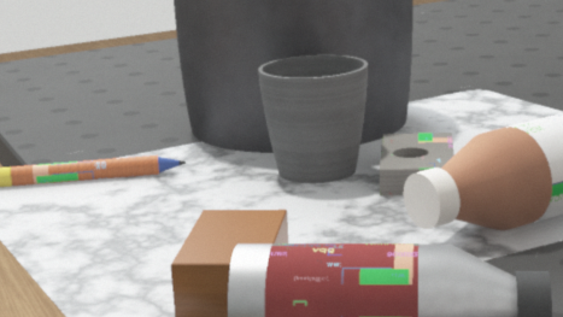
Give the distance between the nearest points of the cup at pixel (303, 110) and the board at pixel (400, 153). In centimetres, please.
1.4 cm
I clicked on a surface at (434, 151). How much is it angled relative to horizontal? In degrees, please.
1 degree
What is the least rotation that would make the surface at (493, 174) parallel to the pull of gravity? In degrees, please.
31 degrees
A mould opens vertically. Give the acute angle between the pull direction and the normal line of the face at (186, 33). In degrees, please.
89 degrees
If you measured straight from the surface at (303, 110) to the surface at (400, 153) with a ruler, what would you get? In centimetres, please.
7.3 cm
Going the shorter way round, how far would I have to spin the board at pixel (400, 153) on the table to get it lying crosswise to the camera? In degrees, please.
84 degrees
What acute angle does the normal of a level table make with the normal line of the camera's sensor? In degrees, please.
73 degrees
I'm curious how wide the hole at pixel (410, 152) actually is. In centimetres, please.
2.3 cm
